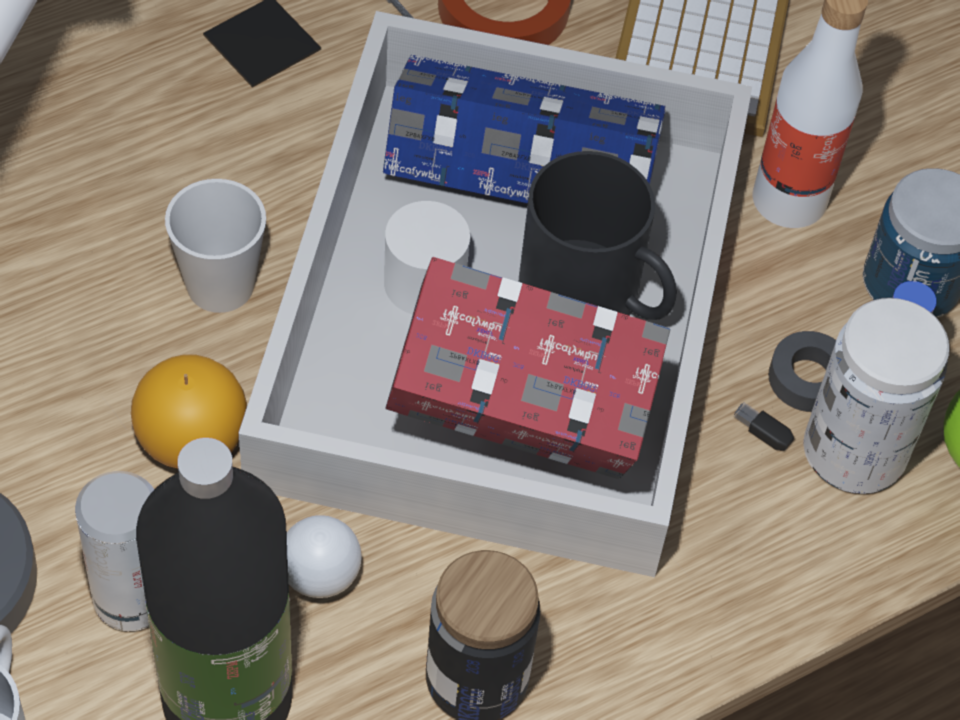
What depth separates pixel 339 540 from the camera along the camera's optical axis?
149.4cm

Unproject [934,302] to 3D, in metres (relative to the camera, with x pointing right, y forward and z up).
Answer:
(0.322, 1.562, 0.041)

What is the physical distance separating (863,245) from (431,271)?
405 millimetres

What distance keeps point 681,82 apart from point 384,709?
0.548 metres

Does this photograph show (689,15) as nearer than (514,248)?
No

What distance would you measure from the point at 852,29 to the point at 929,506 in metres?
0.348

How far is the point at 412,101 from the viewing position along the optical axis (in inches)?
65.46

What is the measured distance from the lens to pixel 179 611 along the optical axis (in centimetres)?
129.1

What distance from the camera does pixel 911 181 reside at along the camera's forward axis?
1.632 metres

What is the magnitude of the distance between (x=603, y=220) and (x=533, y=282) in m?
0.086

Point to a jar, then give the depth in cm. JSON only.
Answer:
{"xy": [482, 635], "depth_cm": 138.0}

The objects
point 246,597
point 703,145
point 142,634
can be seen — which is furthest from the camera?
point 703,145

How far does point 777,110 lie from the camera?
164.8cm

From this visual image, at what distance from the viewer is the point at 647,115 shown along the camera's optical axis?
66.12 inches

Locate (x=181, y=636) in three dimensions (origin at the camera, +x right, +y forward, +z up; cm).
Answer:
(-17.9, 131.9, -16.6)

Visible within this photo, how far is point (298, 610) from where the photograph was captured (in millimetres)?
1523

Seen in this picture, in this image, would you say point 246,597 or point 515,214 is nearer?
point 246,597

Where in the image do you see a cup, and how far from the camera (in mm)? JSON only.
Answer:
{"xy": [216, 232], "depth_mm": 1656}

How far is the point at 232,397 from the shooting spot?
5.054 ft
